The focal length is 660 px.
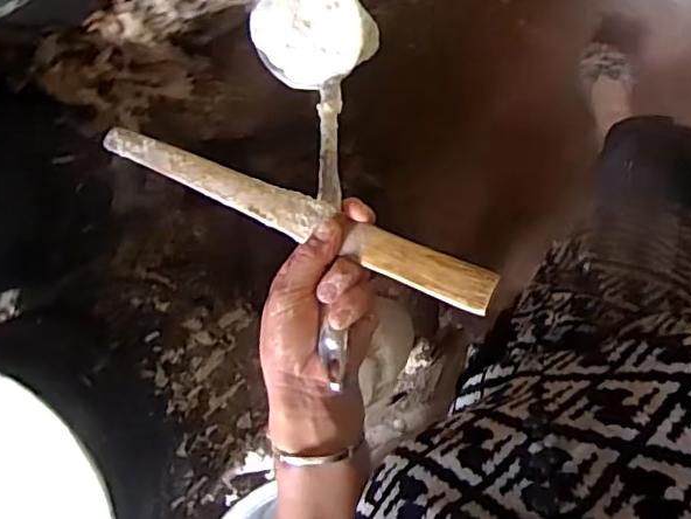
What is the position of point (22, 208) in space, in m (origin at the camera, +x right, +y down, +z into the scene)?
(-0.422, -0.067, 0.895)

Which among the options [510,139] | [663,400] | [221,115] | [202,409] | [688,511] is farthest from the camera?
[510,139]

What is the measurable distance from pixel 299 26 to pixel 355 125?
0.99 meters

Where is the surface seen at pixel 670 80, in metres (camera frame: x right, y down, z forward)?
(0.647, -0.357, 1.270)

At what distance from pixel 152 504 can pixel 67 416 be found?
0.16 m

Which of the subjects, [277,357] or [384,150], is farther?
[384,150]

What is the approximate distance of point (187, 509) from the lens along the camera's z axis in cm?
94.8

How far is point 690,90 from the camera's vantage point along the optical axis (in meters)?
1.26

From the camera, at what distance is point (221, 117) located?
1185 millimetres

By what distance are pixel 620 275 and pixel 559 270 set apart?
0.09m

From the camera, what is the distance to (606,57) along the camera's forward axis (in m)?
1.21

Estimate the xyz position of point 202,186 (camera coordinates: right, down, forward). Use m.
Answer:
(-0.110, -0.057, 0.520)

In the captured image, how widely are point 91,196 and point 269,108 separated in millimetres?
386

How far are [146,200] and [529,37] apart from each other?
82.0 cm

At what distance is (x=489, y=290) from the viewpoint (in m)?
0.37

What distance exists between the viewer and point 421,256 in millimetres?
398

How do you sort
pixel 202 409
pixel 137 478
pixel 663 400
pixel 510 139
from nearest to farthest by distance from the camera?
pixel 663 400 → pixel 137 478 → pixel 202 409 → pixel 510 139

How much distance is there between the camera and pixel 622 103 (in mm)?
1219

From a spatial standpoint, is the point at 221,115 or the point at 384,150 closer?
the point at 221,115

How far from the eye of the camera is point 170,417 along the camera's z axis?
2.992 feet

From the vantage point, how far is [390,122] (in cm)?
149.5

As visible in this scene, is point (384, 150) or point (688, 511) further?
point (384, 150)

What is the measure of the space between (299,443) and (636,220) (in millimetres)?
305
